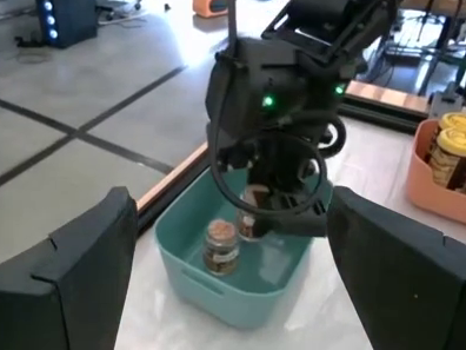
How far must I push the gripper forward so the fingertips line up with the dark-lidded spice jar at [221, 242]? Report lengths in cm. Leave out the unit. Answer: 24.7
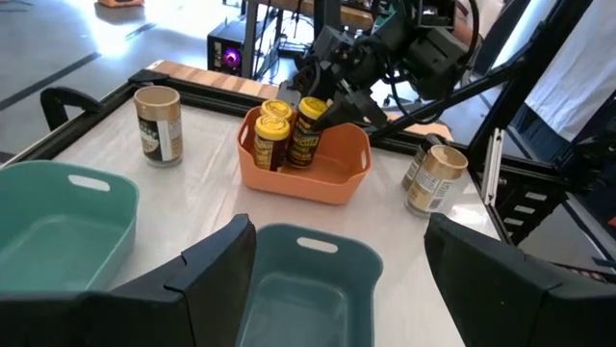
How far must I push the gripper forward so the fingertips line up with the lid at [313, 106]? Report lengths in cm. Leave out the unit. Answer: 38.8
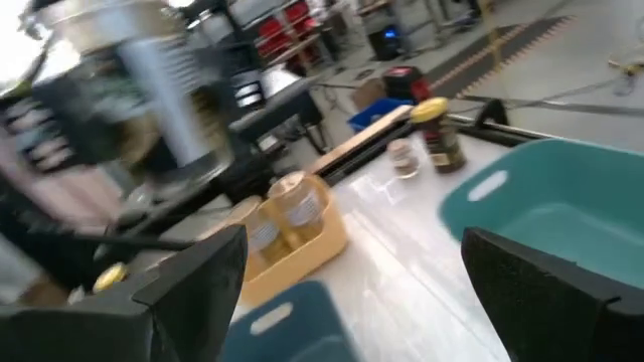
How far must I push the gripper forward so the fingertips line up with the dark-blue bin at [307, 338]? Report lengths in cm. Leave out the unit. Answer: 17.7
